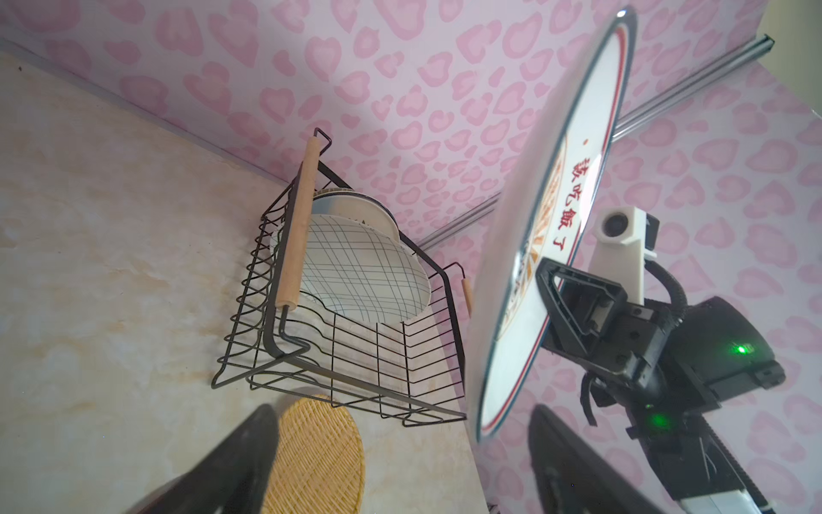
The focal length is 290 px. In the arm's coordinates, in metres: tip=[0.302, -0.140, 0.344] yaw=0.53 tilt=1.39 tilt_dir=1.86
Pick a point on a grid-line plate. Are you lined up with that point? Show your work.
Grid-line plate: pixel (364, 267)
Going straight down, the gripper lands: below the image
Offset right in the image ≈ 0.127 m
Offset up in the image ≈ 0.263 m
Image right, in the arm's axes = (cos(yaw), sin(yaw)) = (cos(0.53), sin(0.53)) = (0.863, 0.506)
Image up, in the arm's axes = (-sin(yaw), cos(yaw)) = (-0.506, 0.863)
Move = offset right × image right + offset up × image up = 0.127 × (0.863, 0.506) + 0.263 × (-0.506, 0.863) = (-0.023, 0.291) m
Goal = tip + move = (0.302, -0.140) + (-0.023, 0.291) = (0.279, 0.151) m
Distance to move = √((-0.023)² + 0.291²) = 0.292 m
Lined up (within 0.02 m)? 0.292 ≥ 0.02, so no
